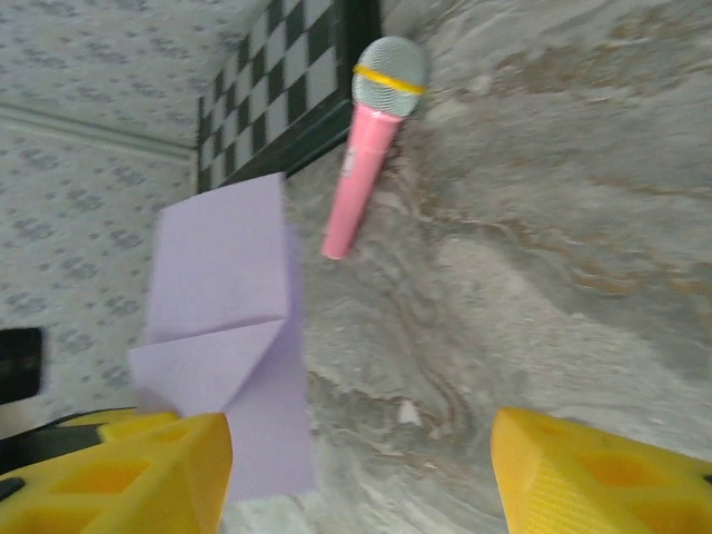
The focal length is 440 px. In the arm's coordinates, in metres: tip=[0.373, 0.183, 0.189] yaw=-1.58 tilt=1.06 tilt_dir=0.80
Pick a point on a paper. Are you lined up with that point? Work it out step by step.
Paper: at (220, 350)
Going straight down, the gripper lands at: (660, 387)
Error right in the image: about -0.171 m
Error up in the image: about 0.022 m
Image right, in the arm's axes = (cos(yaw), sin(yaw)) = (cos(-1.58), sin(-1.58)) = (-0.009, -1.000)
Image up, in the arm's axes = (-sin(yaw), cos(yaw)) = (1.000, -0.009)
Move = error right * image right + error up * image up = -0.171 * (-0.009, -1.000) + 0.022 * (1.000, -0.009) = (0.024, 0.171) m
Goal = tip + move = (0.373, 0.183) + (0.024, 0.171) = (0.397, 0.354) m
Distance to move = sqrt(0.024^2 + 0.171^2) = 0.173 m
Lined up (within 0.02 m)? 0.173 >= 0.02, so no
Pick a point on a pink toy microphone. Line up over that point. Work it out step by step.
Pink toy microphone: at (389, 78)
Going straight down, the gripper lands at: (660, 387)
Error right in the image: about -0.117 m
Error up in the image: about 0.204 m
Image right, in the arm's axes = (cos(yaw), sin(yaw)) = (cos(-1.58), sin(-1.58)) = (-0.009, -1.000)
Image up, in the arm's axes = (-sin(yaw), cos(yaw)) = (1.000, -0.009)
Move = error right * image right + error up * image up = -0.117 * (-0.009, -1.000) + 0.204 * (1.000, -0.009) = (0.205, 0.115) m
Goal = tip + move = (0.373, 0.183) + (0.205, 0.115) = (0.578, 0.298) m
Distance to move = sqrt(0.205^2 + 0.115^2) = 0.235 m
Lined up before moving (within 0.02 m)? 0.235 >= 0.02, so no
